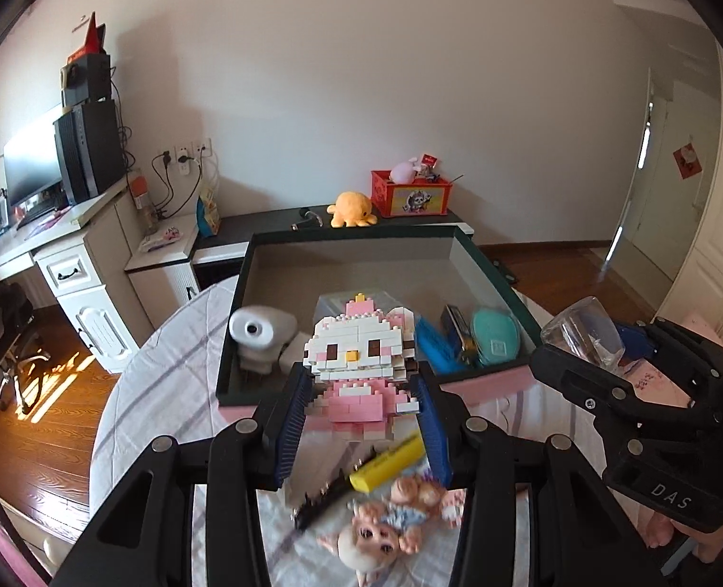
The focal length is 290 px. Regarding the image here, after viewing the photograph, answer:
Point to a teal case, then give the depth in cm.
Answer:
[496, 331], 26.3 cm

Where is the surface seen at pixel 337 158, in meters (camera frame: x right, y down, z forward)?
(-0.110, -0.622, 1.252)

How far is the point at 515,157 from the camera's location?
1475 mm

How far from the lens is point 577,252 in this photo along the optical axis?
6.891 feet

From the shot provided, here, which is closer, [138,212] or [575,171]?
[138,212]

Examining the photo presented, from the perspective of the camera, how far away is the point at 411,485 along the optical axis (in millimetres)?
149

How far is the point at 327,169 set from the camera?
126.9 centimetres

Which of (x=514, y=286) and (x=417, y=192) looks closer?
(x=417, y=192)

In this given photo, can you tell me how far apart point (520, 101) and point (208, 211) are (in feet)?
5.760

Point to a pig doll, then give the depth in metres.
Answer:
[379,533], 0.133 metres

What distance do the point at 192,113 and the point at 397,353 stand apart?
4.409 ft

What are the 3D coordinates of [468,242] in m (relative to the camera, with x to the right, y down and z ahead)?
(0.142, -0.067, 0.366)

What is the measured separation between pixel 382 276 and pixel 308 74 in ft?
3.639

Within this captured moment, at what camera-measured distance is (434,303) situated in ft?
1.132

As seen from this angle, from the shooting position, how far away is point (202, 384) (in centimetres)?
24.1

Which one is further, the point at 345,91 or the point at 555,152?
the point at 555,152

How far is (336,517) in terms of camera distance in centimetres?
16.3

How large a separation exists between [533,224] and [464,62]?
126.6cm

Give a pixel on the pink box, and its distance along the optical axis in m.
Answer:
(489, 388), 0.226 m

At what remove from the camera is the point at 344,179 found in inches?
52.08
